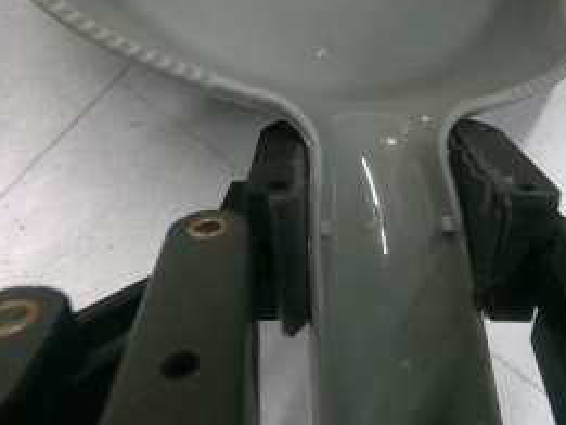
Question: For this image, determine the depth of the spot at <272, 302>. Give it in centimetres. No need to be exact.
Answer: 9 centimetres

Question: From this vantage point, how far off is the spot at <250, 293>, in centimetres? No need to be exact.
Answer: 7 centimetres

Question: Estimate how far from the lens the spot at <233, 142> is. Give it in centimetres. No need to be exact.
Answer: 12 centimetres

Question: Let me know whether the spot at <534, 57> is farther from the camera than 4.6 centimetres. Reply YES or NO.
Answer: YES

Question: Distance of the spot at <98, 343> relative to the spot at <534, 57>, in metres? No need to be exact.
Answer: 0.11 metres

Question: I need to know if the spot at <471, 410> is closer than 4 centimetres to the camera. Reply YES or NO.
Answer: NO

